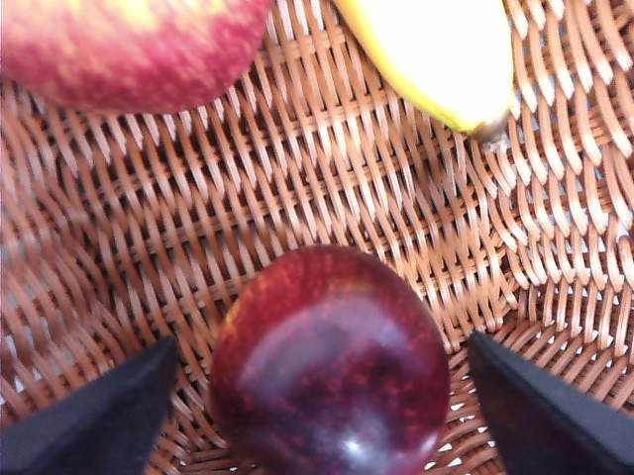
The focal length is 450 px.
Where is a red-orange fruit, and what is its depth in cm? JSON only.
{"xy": [123, 49], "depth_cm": 8.6}
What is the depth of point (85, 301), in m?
0.137
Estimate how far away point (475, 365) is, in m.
0.116
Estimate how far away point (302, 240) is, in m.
0.154
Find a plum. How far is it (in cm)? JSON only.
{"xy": [331, 361], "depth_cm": 9.6}
